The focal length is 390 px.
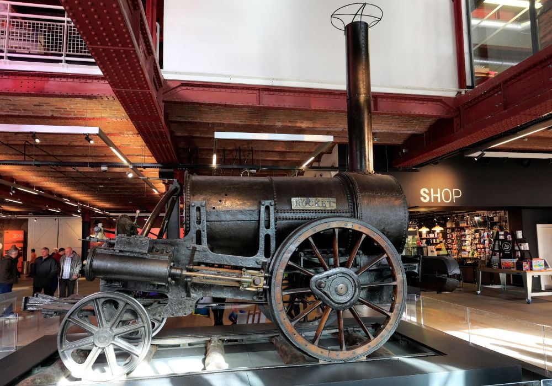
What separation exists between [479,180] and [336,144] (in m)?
4.19

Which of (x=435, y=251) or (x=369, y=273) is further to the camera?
(x=435, y=251)

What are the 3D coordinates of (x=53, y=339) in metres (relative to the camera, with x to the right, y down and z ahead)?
(-2.37, 1.57, 4.17)

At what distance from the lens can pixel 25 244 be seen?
24.8 metres

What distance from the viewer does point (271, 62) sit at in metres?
7.63

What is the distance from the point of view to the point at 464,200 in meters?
10.7

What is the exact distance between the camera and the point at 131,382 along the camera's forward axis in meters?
2.96

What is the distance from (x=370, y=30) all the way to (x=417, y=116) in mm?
2024

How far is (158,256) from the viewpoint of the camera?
3.30 meters

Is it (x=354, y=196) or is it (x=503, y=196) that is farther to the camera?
(x=503, y=196)

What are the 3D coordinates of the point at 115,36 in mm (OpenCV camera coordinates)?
(-1750, -1708, 4246)

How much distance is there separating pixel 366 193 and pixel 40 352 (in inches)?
137

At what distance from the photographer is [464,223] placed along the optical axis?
14.6 meters

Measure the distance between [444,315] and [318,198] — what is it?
112 inches

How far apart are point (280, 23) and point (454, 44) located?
380cm

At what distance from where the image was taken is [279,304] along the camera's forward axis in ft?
10.8

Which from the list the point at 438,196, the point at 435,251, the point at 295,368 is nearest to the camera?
the point at 295,368

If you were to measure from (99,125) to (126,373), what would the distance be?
6633 millimetres

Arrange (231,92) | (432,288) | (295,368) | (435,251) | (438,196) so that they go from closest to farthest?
(295,368) → (432,288) → (231,92) → (438,196) → (435,251)

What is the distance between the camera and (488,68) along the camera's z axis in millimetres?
7828

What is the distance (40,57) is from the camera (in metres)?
6.03

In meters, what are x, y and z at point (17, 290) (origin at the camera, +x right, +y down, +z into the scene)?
(-9.30, 3.51, 14.07)
